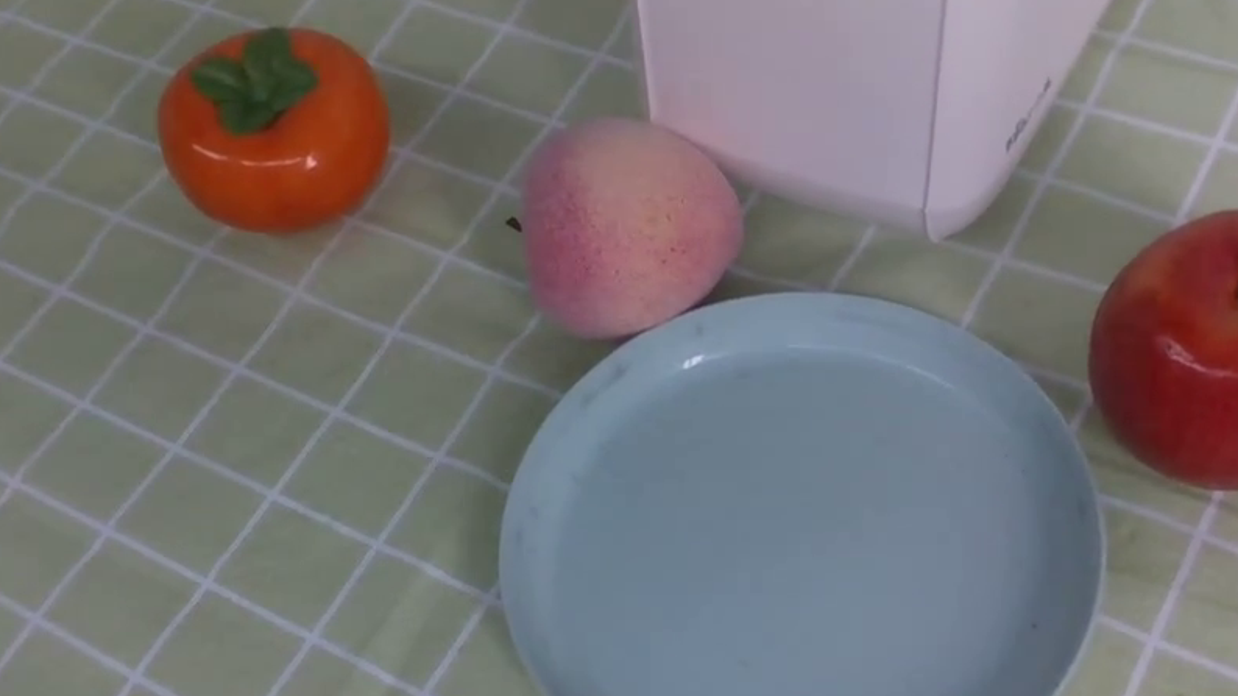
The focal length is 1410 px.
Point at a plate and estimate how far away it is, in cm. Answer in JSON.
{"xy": [805, 561], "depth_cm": 45.9}
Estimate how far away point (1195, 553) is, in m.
0.44
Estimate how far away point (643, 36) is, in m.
0.48
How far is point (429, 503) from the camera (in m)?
0.50
